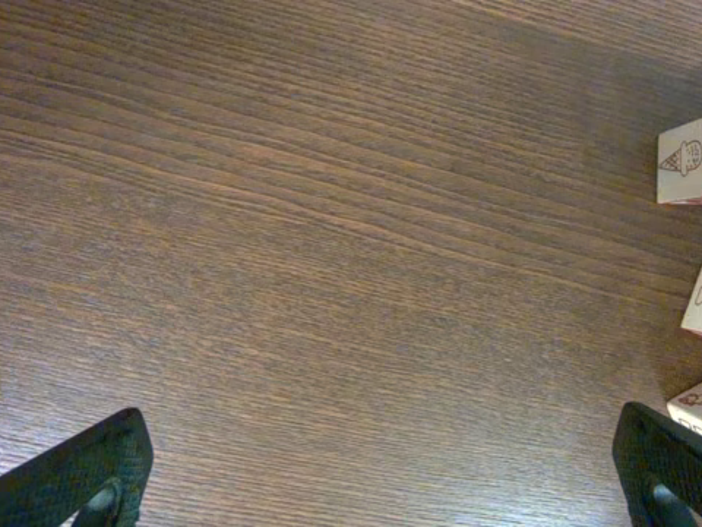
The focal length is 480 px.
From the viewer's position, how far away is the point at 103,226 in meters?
0.196

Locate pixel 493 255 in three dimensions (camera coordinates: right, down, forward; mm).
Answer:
(61, -3, 198)

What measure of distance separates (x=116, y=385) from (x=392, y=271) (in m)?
0.121

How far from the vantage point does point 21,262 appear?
196mm

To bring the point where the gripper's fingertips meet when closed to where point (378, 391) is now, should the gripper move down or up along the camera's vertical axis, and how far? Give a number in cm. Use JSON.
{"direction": "down", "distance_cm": 2.0}

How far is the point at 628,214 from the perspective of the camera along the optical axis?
19.8cm

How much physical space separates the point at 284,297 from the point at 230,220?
38 mm

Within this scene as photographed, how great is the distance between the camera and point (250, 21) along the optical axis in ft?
0.639

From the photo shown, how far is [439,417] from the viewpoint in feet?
0.654

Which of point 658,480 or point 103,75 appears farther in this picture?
point 103,75

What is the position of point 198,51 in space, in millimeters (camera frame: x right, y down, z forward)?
(-61, -85, 195)

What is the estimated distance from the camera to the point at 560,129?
197 millimetres

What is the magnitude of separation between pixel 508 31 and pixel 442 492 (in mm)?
198

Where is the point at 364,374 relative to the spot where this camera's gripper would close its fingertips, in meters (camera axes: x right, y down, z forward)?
(0.000, 0.012, 0.103)

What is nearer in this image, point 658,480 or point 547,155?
point 658,480

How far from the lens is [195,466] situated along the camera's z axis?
0.652 feet

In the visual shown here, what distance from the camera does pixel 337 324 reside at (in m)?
0.198

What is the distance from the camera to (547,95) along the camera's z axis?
19.7 cm

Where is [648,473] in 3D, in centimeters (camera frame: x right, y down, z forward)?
(5.2, 3.7, 7.9)

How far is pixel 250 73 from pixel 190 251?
0.248 feet

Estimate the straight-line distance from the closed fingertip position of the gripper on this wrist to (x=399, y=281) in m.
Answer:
0.107

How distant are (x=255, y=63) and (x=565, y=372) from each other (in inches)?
7.24

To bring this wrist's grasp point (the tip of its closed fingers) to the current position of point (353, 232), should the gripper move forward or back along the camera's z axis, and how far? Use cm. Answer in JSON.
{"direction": "forward", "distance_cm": 10.2}

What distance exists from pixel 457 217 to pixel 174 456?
0.152 metres
